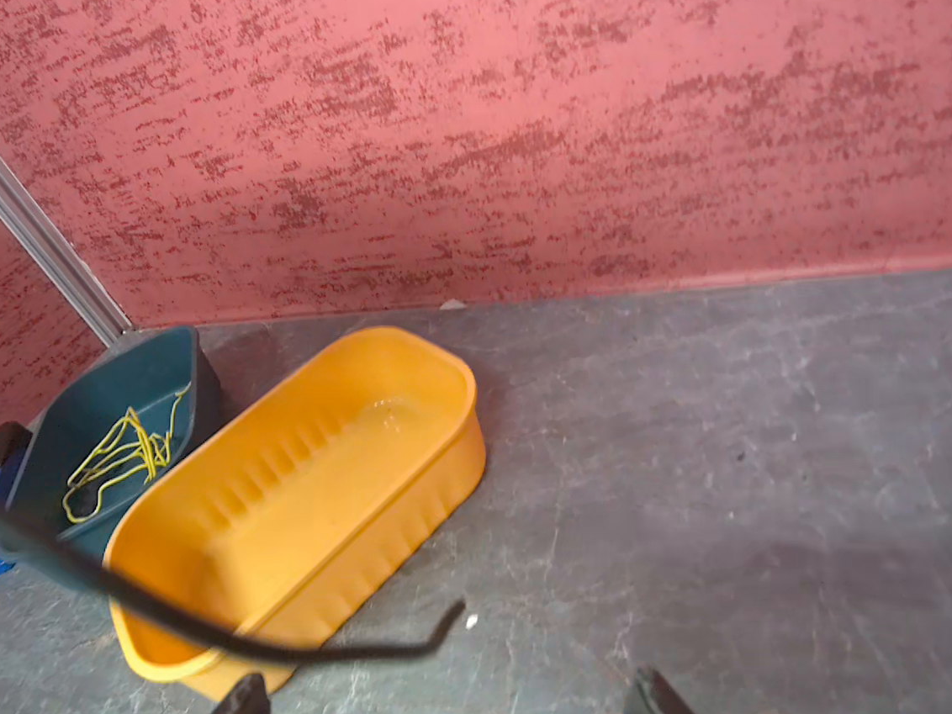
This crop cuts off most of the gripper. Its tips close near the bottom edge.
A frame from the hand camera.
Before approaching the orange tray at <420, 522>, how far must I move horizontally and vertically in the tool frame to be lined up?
0.8 cm left, then 13.7 cm down
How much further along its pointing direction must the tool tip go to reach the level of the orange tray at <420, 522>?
21.0 cm
